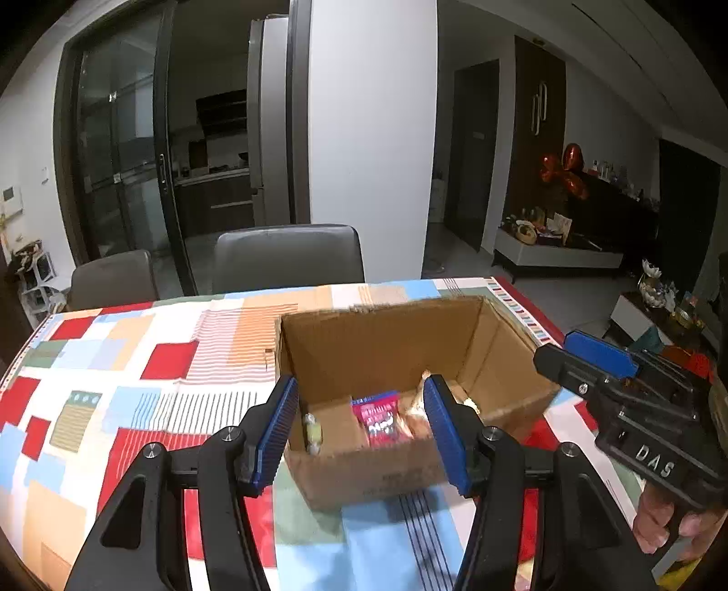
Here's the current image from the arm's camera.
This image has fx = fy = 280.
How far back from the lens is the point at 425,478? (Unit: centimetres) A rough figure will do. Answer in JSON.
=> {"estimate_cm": 22}
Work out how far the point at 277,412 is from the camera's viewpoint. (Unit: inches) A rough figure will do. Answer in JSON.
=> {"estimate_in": 4}
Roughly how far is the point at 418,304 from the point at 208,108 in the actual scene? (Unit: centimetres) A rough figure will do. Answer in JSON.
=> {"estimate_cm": 357}
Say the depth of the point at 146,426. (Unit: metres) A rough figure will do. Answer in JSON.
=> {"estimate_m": 0.28}
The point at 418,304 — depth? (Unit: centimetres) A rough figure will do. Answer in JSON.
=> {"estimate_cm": 28}
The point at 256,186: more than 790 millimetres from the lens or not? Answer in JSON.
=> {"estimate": true}
